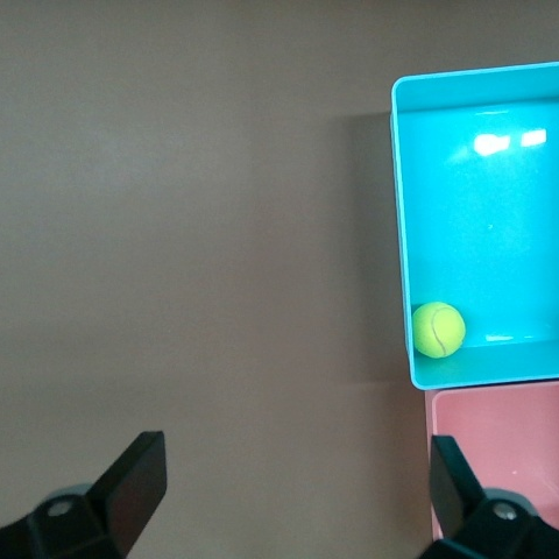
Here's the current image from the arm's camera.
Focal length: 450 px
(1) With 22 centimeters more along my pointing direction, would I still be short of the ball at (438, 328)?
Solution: yes
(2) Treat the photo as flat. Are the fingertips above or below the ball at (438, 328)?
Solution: below
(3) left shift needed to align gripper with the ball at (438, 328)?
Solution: no
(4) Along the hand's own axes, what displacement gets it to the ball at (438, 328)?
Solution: 13.6 centimeters right / 3.5 centimeters down / 34.7 centimeters forward
